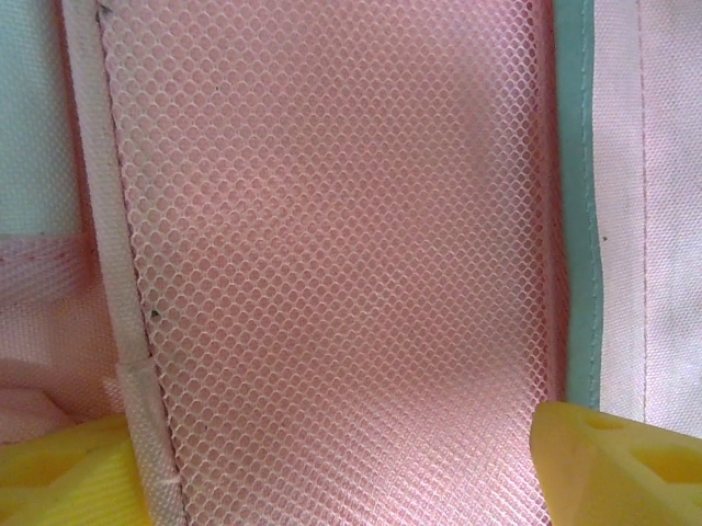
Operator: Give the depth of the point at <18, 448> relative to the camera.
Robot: It's about 70 millimetres away.
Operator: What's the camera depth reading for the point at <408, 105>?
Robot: Depth: 84 millimetres.
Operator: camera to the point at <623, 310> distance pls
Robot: The depth is 101 millimetres.
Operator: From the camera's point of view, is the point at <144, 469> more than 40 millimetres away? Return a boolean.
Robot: True
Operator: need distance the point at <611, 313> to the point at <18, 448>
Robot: Around 120 millimetres, point to point.
